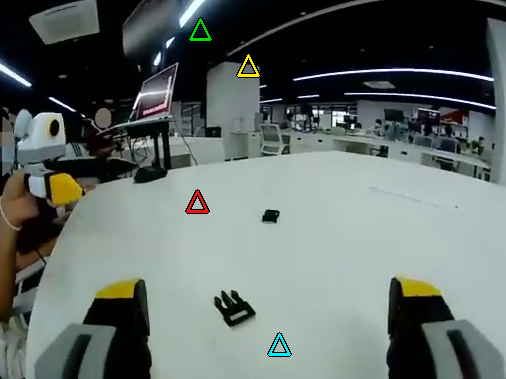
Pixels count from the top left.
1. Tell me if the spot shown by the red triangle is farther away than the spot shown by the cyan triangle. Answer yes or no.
Yes.
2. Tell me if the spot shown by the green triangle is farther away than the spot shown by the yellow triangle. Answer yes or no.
No.
